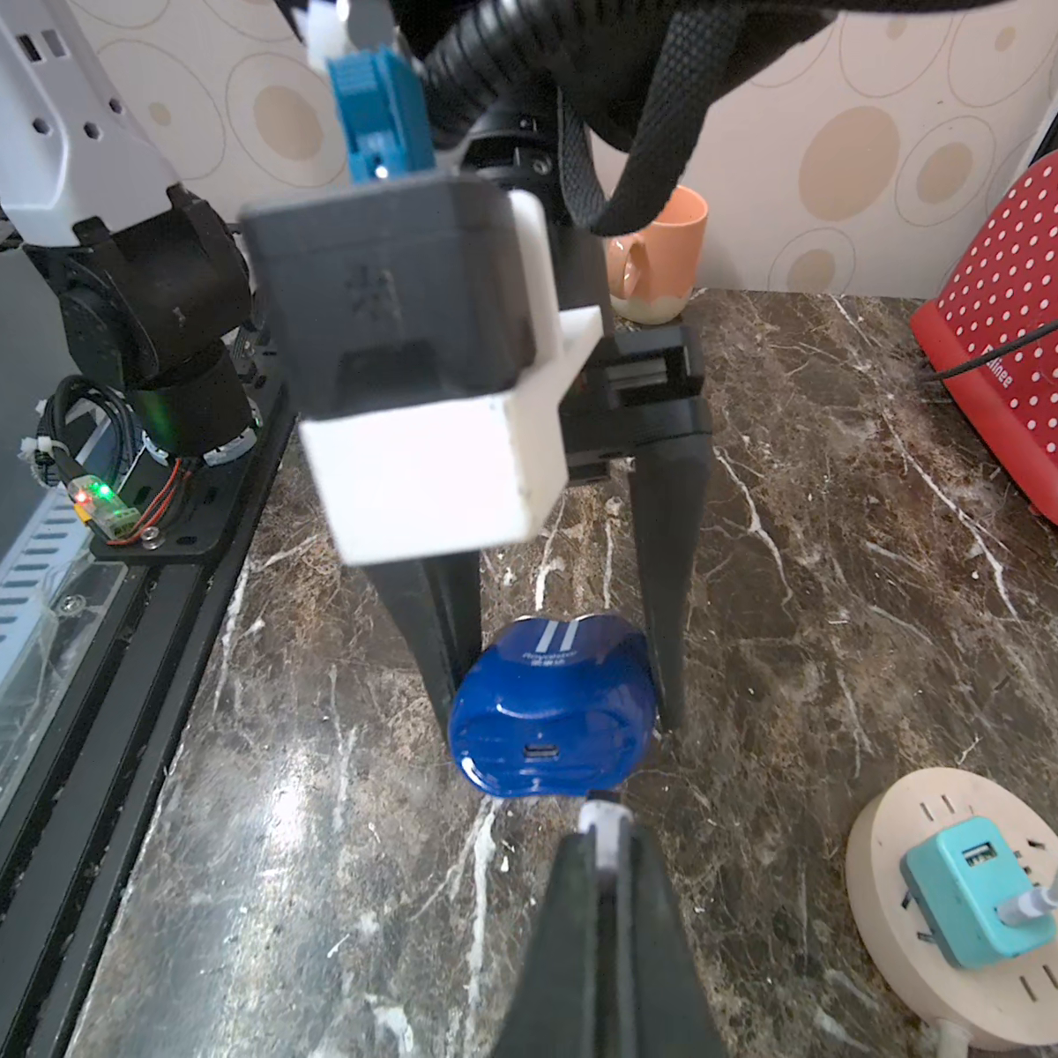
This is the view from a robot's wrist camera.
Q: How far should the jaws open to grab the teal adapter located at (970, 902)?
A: Looks like 4.4 centimetres.
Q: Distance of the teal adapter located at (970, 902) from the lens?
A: Roughly 21.4 centimetres.
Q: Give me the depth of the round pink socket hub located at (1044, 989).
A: 24.0 centimetres, roughly.
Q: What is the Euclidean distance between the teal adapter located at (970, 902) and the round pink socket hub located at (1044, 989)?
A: Best guess: 7.1 centimetres.
